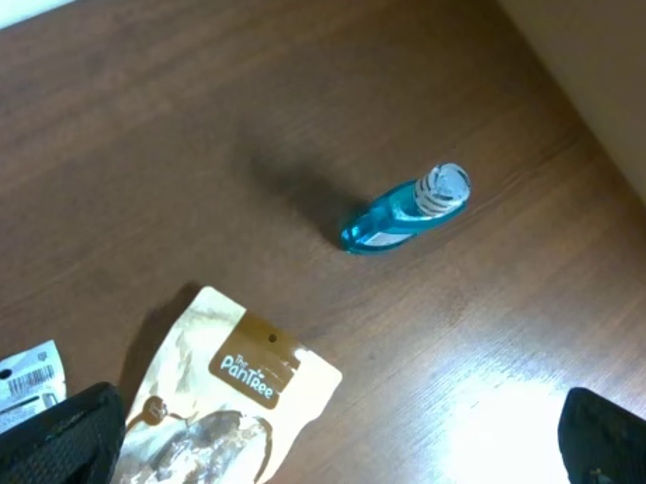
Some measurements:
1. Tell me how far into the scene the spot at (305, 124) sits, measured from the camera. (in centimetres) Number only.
49.2
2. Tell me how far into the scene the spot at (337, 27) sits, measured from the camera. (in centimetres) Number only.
52.7
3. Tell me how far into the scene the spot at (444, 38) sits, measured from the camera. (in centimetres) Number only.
55.4
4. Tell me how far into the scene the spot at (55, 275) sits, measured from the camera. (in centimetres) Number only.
41.5
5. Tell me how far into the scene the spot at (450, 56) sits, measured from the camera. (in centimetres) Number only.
54.9
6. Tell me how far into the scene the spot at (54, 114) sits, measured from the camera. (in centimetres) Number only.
44.5
